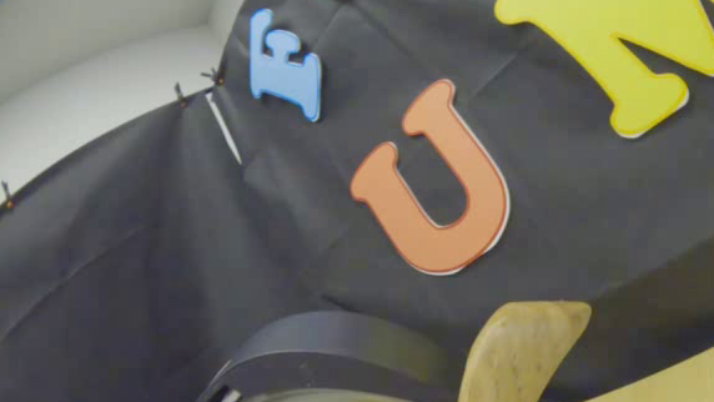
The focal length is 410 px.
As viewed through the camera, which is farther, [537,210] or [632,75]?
[537,210]

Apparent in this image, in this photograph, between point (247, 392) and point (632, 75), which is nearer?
point (247, 392)

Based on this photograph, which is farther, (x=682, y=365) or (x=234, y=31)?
(x=234, y=31)

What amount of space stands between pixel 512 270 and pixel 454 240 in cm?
12.2

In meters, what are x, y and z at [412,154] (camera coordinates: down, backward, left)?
(-0.097, -0.736, -0.096)

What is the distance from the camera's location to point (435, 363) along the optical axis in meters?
0.159

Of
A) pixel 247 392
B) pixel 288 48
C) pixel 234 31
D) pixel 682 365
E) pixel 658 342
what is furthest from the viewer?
pixel 234 31

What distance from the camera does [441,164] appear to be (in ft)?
2.281

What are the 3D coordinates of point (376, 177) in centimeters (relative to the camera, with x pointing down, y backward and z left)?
(-5.3, -81.7, -3.7)

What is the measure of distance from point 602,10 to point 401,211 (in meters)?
0.533

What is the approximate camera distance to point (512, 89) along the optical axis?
570mm

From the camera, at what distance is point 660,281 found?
0.461 metres

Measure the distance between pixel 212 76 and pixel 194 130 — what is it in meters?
0.199

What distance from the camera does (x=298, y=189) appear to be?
100.8cm

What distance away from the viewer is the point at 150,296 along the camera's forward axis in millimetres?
1027

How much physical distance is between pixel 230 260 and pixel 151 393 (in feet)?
1.673

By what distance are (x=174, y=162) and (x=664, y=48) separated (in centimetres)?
123.2

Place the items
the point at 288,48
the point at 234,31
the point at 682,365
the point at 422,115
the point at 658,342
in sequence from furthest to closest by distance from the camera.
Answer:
1. the point at 234,31
2. the point at 288,48
3. the point at 422,115
4. the point at 658,342
5. the point at 682,365

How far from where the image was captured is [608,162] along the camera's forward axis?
487mm

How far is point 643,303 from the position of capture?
1.604 ft

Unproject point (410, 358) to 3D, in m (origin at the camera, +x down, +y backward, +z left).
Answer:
(0.074, -0.159, -0.020)

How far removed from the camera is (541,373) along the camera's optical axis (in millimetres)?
90

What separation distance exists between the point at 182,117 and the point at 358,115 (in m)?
0.766
